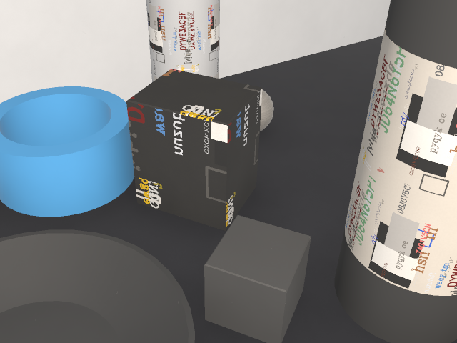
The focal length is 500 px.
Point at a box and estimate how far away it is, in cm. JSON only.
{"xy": [196, 146], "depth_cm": 29.9}
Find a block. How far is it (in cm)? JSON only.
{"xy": [255, 279], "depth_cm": 23.7}
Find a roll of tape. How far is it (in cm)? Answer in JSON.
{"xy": [66, 166], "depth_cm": 31.7}
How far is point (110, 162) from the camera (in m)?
0.337
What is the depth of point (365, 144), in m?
0.231
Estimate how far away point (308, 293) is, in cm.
28.5
